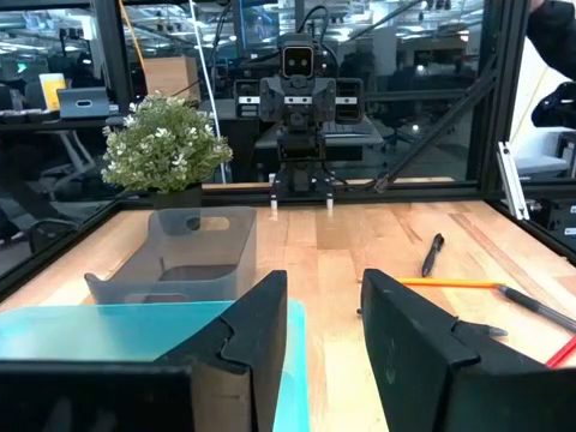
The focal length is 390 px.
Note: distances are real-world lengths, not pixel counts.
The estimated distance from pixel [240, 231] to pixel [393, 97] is 185.1 centimeters.
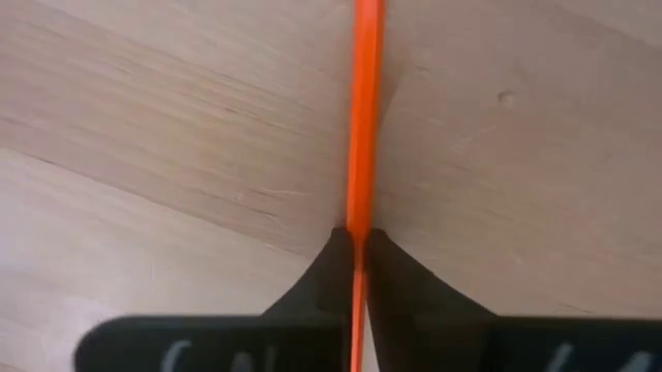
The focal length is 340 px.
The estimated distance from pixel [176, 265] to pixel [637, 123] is 13.3 centimeters.
